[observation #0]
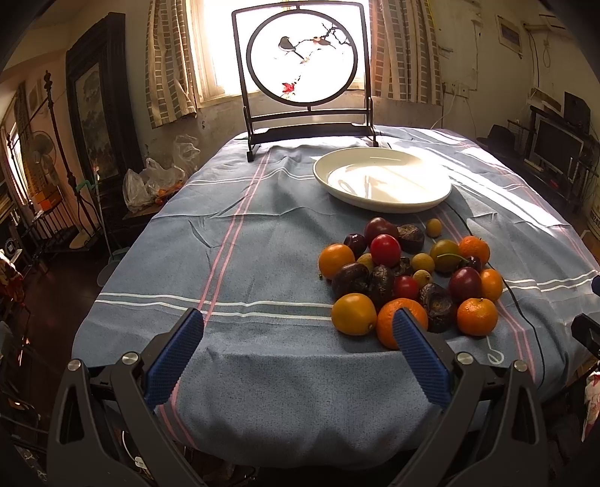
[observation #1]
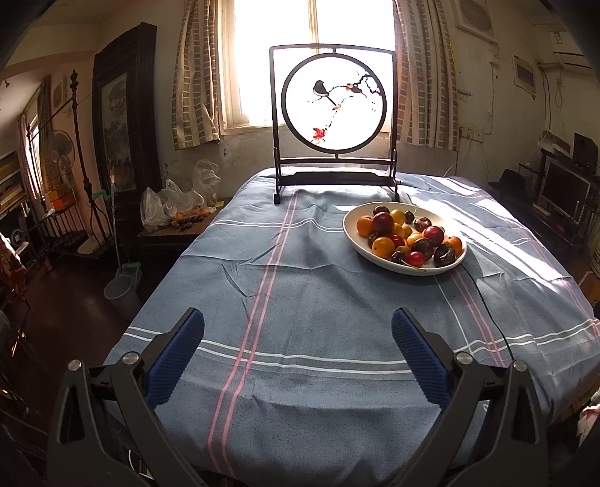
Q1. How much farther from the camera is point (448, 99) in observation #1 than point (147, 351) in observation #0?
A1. 31.1 inches.

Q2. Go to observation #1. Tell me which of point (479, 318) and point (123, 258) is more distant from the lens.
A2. Point (123, 258).

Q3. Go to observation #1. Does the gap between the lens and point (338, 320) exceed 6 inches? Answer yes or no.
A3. Yes.

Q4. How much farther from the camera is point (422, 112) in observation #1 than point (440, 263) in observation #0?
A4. 27.4 inches.

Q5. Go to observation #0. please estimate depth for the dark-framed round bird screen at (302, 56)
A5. 18.0 inches.

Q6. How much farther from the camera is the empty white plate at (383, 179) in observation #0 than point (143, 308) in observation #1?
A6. 4.5 inches.

